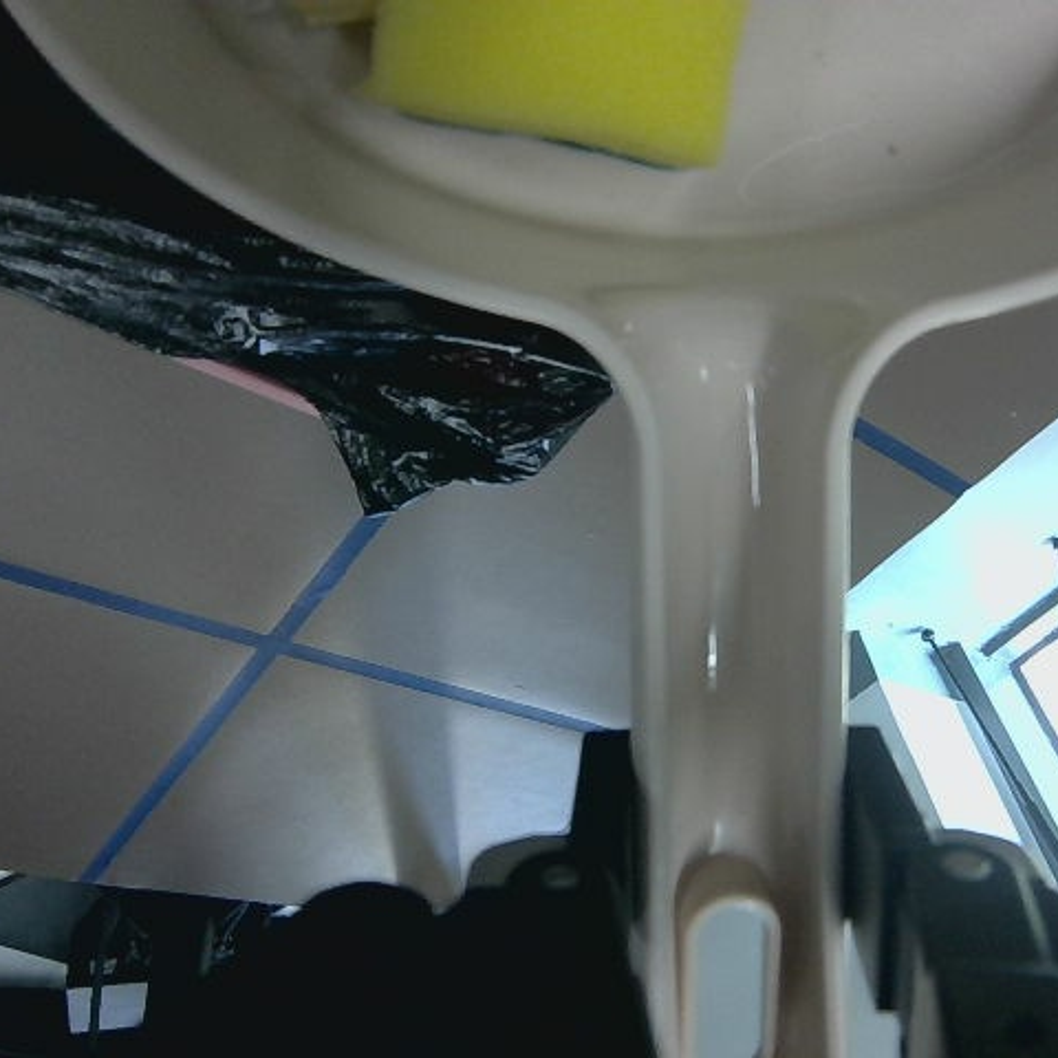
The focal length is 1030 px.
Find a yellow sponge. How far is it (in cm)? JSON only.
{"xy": [560, 65], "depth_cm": 17.0}
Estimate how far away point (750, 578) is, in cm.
14.9
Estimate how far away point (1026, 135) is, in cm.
19.6
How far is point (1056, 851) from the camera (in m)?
1.776
